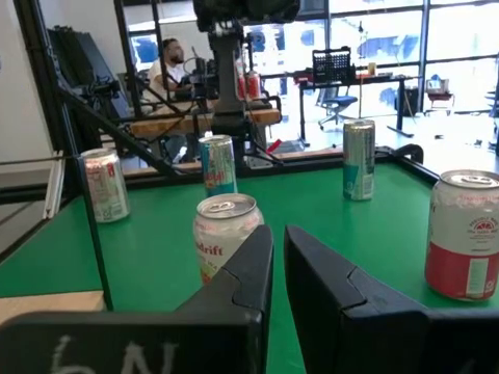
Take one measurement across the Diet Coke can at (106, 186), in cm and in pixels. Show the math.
Real span ~ 12.9 cm
Endpoints: (98, 149), (114, 220)
Span in the image = sqrt((114 - 98)**2 + (220 - 149)**2) = 73 px
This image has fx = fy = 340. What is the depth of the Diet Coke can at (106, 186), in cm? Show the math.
Distance = focal length * real span / span in the image = 340 * 12.9 / 73 = 60.1 cm
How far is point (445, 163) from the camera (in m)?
3.456
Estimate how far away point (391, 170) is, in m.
0.771
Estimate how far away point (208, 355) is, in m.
0.034
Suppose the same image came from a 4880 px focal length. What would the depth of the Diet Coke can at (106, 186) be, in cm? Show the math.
Distance = focal length * real span / span in the image = 4880 * 12.9 / 73 = 862.4 cm
